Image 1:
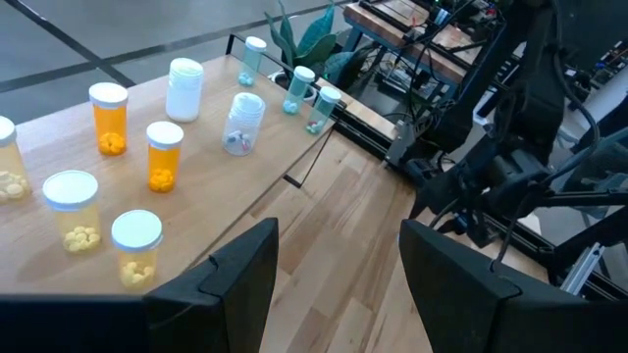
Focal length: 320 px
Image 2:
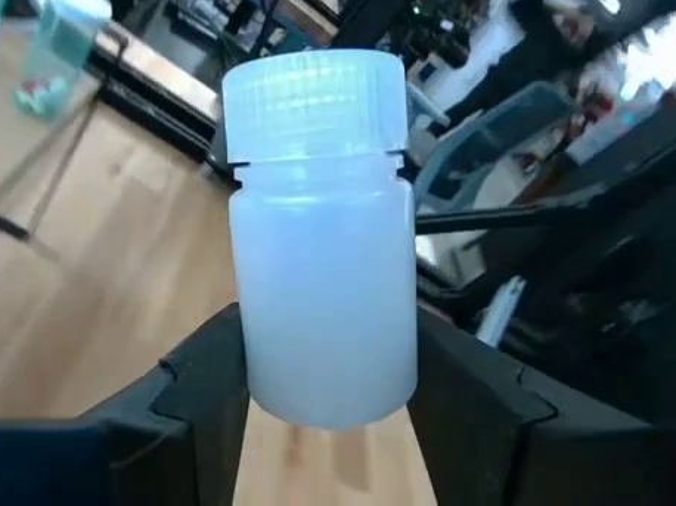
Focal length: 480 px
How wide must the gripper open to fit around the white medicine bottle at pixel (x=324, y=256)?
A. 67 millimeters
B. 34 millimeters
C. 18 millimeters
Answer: B.
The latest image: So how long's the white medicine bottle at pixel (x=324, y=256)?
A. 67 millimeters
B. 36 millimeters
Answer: A.
